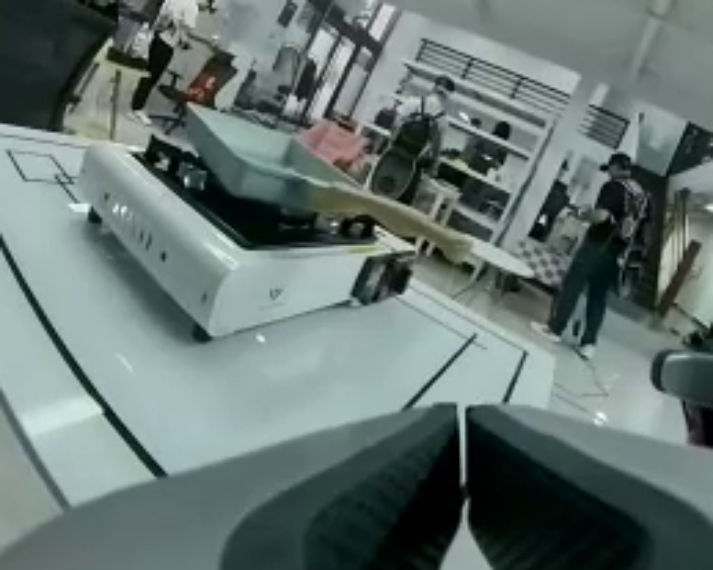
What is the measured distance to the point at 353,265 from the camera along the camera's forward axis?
452 millimetres

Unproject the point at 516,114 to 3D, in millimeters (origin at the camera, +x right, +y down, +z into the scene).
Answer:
(1622, -1776, 3842)

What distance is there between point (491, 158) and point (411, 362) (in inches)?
158.41

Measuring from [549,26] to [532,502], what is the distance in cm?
442.1

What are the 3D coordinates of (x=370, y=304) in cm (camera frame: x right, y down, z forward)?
(1.7, 2.5, 53.9)

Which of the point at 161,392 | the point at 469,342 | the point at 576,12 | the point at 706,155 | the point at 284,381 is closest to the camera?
the point at 161,392

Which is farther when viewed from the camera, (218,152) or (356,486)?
(218,152)

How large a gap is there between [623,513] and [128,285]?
0.398m

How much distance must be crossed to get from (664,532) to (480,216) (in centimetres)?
418.7

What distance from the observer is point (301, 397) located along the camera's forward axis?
0.328 meters

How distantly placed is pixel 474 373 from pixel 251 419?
0.272 meters

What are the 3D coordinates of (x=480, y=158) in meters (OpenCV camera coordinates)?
(1.250, -1.301, 3.995)

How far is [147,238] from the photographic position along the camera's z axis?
0.348m

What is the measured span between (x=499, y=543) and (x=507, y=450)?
3.1 centimetres

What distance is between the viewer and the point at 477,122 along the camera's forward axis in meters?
4.015

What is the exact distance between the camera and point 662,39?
2.402m

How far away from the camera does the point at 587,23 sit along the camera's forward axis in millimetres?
2831

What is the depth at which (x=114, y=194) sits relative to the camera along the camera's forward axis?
0.376 m

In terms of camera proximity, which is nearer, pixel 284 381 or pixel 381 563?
pixel 381 563

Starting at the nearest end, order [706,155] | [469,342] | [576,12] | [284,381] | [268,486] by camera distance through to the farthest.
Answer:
[268,486] < [284,381] < [469,342] < [576,12] < [706,155]

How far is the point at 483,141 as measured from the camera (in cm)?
399.0

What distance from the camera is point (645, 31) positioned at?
2371 millimetres

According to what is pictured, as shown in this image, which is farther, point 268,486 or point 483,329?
point 483,329
